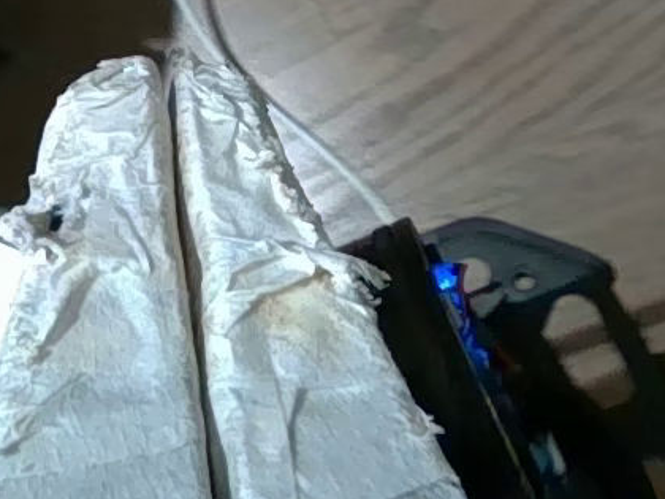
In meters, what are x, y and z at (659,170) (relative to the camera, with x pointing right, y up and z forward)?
(0.227, 0.060, 0.814)

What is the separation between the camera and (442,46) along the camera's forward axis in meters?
0.829

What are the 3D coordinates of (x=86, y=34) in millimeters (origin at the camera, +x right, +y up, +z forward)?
(-212, 186, 855)

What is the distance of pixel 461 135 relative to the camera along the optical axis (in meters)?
0.827

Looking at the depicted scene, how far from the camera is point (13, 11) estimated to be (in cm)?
86.2

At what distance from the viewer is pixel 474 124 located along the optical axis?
2.709ft

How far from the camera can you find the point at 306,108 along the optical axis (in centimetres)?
84.1

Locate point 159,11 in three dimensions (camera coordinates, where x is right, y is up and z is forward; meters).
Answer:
(-0.147, 0.202, 0.851)

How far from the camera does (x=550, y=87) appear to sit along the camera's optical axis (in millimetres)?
820

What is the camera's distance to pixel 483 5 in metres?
0.826

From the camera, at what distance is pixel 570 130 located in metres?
0.820

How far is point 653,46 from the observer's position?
812 mm
